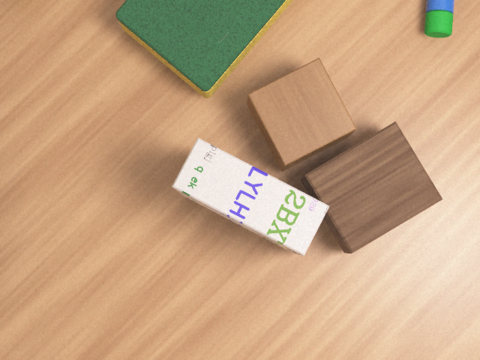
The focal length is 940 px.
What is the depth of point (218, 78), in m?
0.53
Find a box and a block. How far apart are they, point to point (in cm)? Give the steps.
Box: at (250, 197), depth ≈ 47.1 cm
Block: at (300, 114), depth ≈ 51.5 cm
Difference across the image ≈ 5.3 cm
Depth difference = 51.5 - 47.1 = 4.4 cm
Distance = √(difference across the image² + depth difference²) = √(5.3² + 4.4²) = 6.9 cm
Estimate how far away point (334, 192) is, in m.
0.52
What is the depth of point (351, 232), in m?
0.51
